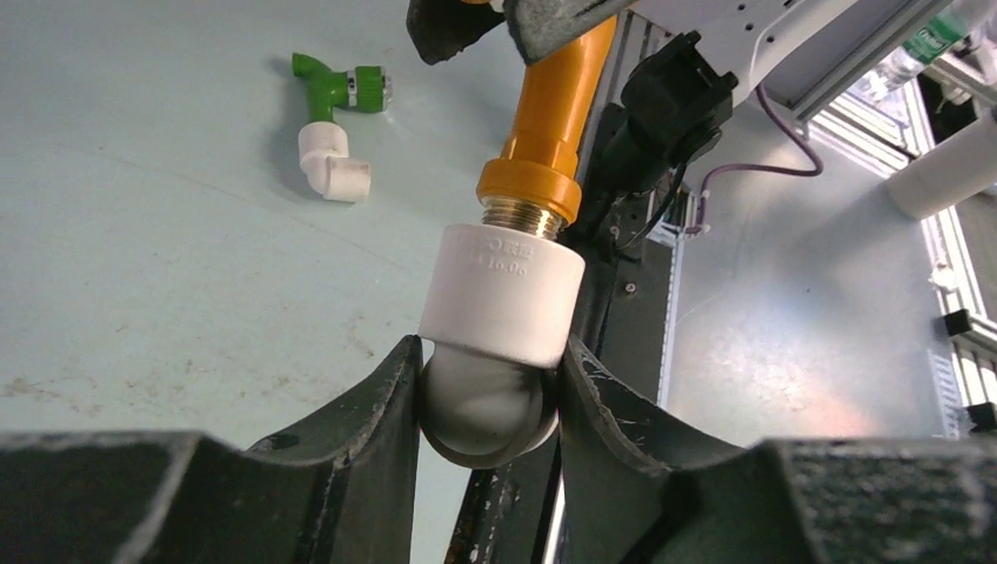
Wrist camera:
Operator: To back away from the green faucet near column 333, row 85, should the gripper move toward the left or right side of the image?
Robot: right
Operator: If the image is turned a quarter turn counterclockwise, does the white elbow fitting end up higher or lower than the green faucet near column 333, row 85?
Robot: higher
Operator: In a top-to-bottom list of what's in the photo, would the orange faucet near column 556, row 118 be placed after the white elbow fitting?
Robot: no
